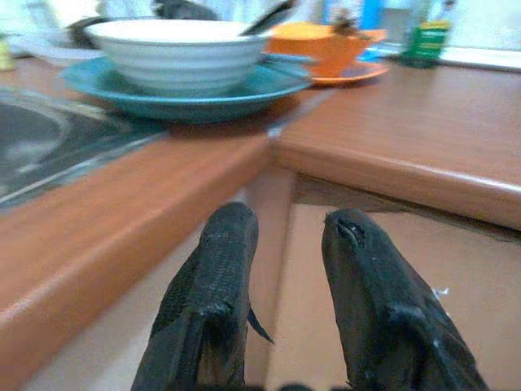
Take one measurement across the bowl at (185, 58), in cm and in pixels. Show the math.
Actual size: about 11.9 cm
Endpoints: (108, 56), (258, 60)
Size in pixels = sqrt((258 - 108)^2 + (60 - 56)^2) = 150 px
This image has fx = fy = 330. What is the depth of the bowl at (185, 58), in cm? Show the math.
Depth = focal length * actual size / size in pixels = 330 * 11.9 / 150 = 26.2 cm
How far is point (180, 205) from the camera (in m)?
0.186
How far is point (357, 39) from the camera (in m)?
0.382
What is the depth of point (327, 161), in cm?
28.1
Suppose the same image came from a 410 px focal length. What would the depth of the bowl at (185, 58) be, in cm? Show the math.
Depth = focal length * actual size / size in pixels = 410 * 11.9 / 150 = 32.5 cm
